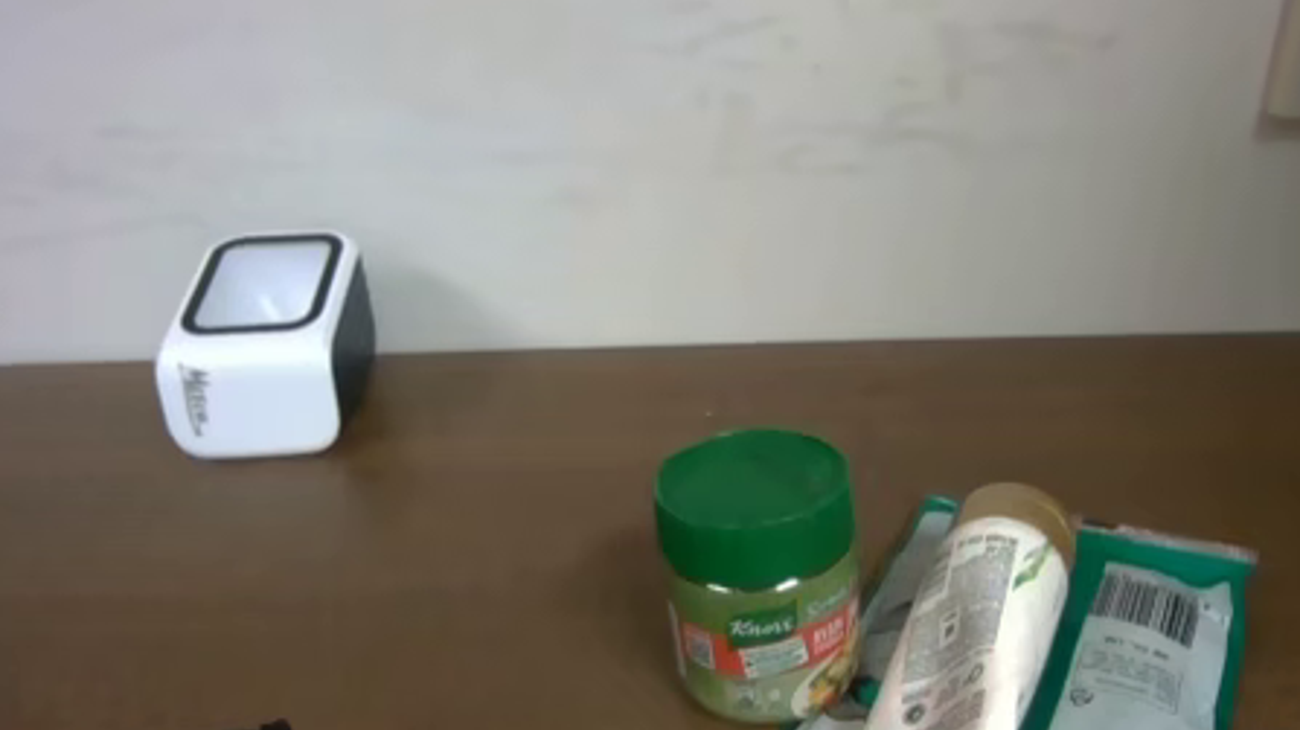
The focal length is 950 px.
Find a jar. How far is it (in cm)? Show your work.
Location: (757, 609)
Edges: (749, 432), (769, 722)
Apparent span = sqrt((769 - 749)^2 + (722 - 432)^2) = 291 px
Physical span ≈ 9.8 cm
Distance = focal length * physical span / apparent span = 950 * 9.8 / 291 = 32.0 cm
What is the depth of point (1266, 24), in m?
0.534
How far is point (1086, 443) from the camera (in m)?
0.491
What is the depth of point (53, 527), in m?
0.434
